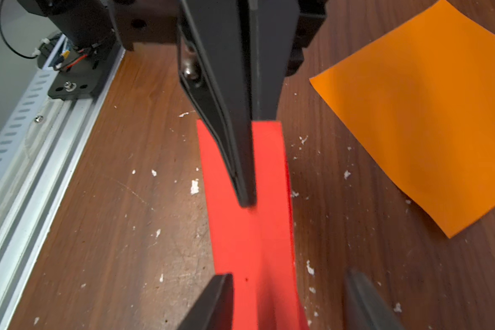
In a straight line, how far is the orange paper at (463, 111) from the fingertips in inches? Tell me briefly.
About 10.0 inches from the orange paper at (463, 111).
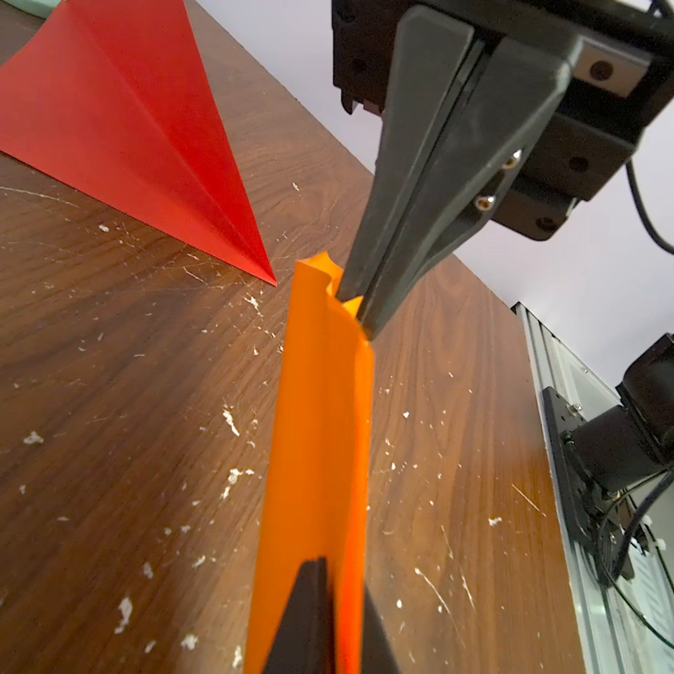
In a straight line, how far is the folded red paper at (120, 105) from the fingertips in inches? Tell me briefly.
About 12.5 inches from the folded red paper at (120, 105).
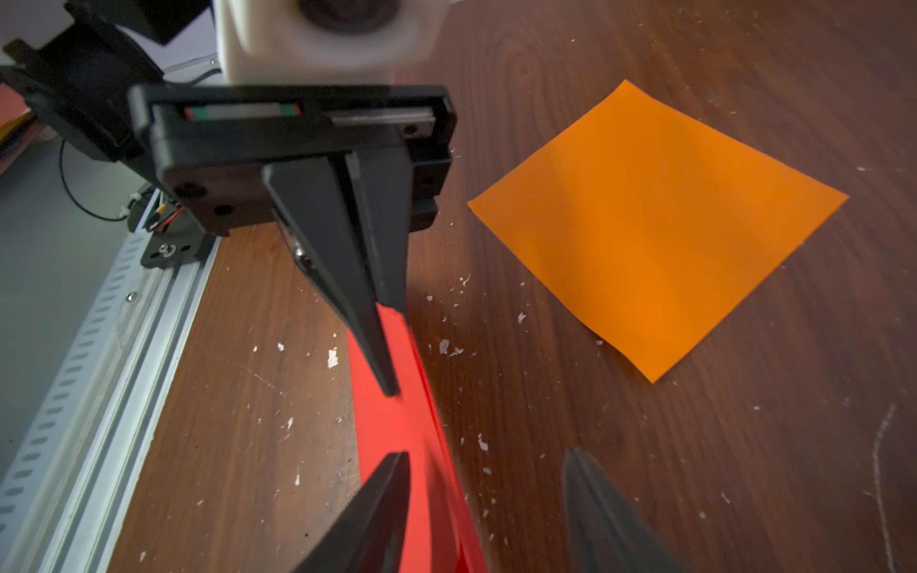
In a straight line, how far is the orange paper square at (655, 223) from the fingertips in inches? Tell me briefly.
About 8.7 inches from the orange paper square at (655, 223).
